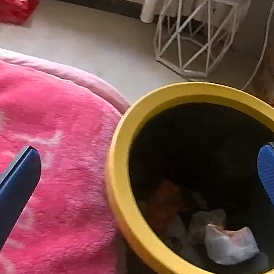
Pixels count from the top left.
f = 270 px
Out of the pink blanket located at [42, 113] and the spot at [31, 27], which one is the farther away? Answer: spot at [31, 27]
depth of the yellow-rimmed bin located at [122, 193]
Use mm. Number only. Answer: 228
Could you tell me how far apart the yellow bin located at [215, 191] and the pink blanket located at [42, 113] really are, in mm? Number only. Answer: 309
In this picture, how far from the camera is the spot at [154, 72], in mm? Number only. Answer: 1171
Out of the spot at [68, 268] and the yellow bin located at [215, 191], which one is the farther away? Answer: yellow bin located at [215, 191]
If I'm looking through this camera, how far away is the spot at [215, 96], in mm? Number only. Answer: 346
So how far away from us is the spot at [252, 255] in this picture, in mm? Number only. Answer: 318
